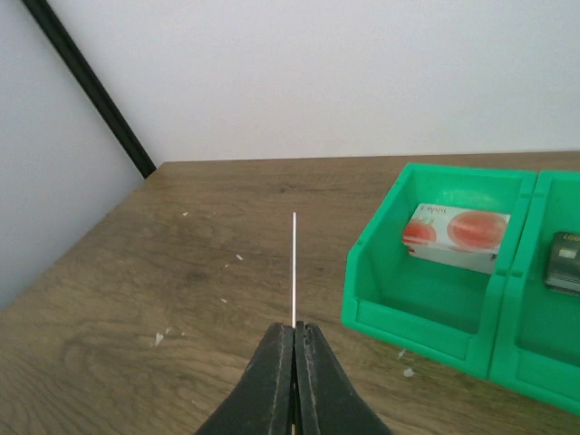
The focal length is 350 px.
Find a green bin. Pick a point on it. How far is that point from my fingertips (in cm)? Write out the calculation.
Where the fingertips would meet: at (294, 345), depth ~ 9.5 cm
Green bin: at (436, 310), depth ~ 32.7 cm
Ahead = object depth - fingertip depth = 32.7 - 9.5 = 23.2 cm
Right of the fingertips ~ 13.6 cm
Down from the fingertips ~ 5.2 cm
Distance = sqrt(ahead**2 + right**2 + down**2) = sqrt(23.2**2 + 13.6**2 + 5.2**2) = 27.4 cm
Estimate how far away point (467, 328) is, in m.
0.305
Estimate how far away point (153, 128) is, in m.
0.758
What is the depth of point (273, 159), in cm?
66.2
